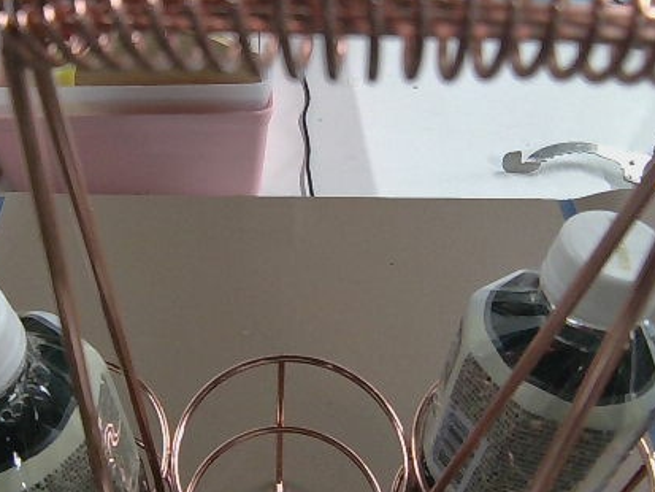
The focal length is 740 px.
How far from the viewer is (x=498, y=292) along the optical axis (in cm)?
24.0

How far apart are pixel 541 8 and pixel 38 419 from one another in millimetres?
165

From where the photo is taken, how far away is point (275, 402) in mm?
410

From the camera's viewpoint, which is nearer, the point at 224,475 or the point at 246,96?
the point at 224,475

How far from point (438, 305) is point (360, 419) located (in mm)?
96

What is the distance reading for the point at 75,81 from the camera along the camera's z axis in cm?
58.3

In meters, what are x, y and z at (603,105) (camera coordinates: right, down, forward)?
(0.288, -0.147, 0.804)

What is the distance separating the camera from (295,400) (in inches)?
16.21

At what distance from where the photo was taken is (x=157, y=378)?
1.355 feet

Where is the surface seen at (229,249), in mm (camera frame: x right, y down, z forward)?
(-65, 3, 483)

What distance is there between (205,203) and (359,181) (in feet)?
0.720

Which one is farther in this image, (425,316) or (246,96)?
(246,96)

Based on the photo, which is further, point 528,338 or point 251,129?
point 251,129

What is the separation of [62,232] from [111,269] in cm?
5.0

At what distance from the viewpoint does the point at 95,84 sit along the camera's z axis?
1.858 ft

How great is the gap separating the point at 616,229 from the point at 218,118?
482mm

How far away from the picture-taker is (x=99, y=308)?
0.442m

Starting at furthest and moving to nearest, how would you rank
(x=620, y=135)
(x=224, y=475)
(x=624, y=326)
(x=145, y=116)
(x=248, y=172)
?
1. (x=620, y=135)
2. (x=248, y=172)
3. (x=145, y=116)
4. (x=224, y=475)
5. (x=624, y=326)

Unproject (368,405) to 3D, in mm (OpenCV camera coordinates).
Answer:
(23, 89, 414)

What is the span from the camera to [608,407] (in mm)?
217

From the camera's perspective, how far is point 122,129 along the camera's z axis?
0.580m

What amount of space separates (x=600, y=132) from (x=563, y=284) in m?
0.610

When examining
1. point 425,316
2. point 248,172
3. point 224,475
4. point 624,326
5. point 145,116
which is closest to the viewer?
point 624,326
